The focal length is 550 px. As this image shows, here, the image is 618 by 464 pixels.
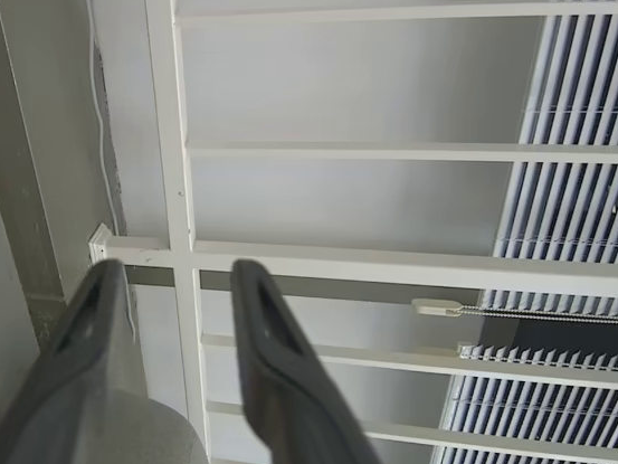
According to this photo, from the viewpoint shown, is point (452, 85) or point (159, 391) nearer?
point (452, 85)

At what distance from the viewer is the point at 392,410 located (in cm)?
130.6

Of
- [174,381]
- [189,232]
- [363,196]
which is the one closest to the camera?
[189,232]

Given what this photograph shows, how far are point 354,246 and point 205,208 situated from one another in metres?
0.318

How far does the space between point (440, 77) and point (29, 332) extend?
0.817 metres

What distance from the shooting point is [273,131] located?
1066 mm

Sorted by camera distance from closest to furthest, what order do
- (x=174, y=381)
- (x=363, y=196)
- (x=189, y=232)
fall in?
(x=189, y=232), (x=363, y=196), (x=174, y=381)

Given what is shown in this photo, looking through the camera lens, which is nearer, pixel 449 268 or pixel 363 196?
pixel 449 268

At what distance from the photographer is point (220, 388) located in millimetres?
1238

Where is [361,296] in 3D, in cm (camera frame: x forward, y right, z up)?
(118.2, 10.1, -13.2)

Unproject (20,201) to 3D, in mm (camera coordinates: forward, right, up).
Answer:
(709, -404, 46)

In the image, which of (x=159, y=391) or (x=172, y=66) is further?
(x=159, y=391)

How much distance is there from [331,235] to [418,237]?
167 millimetres

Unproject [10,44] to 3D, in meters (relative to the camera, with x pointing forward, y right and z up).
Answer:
(0.610, -0.361, 0.237)

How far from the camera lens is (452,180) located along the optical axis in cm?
111.4

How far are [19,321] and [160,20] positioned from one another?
50.3 cm

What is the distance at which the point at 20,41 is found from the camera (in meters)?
0.633

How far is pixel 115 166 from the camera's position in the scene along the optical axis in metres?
1.039

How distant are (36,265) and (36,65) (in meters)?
0.298

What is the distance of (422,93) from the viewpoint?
103.2cm

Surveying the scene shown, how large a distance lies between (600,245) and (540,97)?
271 millimetres

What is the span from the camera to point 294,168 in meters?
1.101

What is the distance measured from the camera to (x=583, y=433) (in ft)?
3.845
